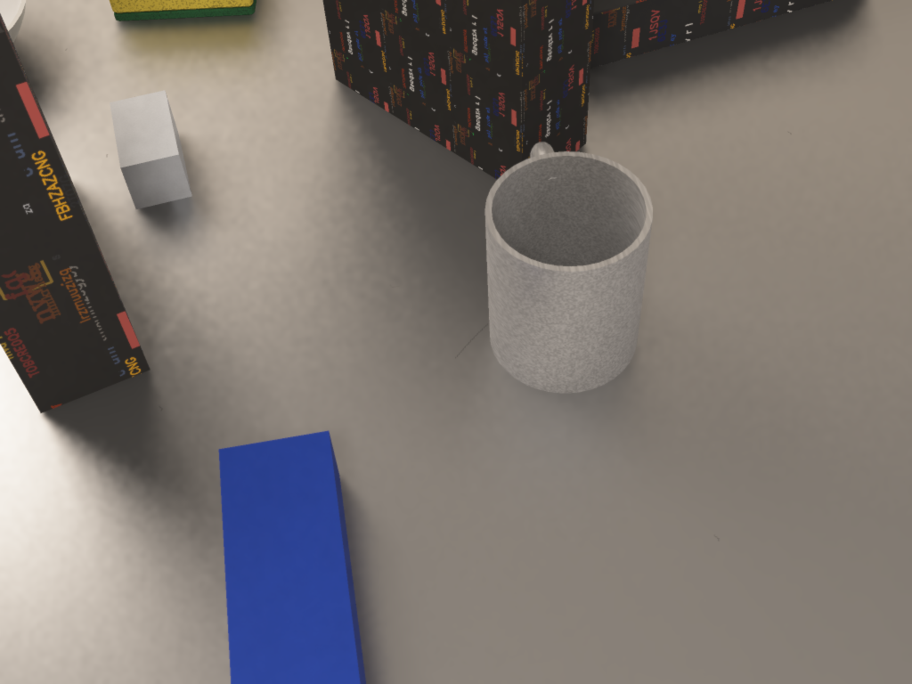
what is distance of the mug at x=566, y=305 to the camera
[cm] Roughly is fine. 52 centimeters
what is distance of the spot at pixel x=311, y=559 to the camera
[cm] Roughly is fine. 48 centimeters
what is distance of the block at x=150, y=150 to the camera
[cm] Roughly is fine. 65 centimeters
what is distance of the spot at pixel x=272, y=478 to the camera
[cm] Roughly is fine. 51 centimeters
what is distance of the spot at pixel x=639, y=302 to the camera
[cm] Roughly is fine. 55 centimeters
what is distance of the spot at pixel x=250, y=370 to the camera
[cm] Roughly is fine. 60 centimeters
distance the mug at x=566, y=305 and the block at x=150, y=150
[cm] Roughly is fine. 28 centimeters
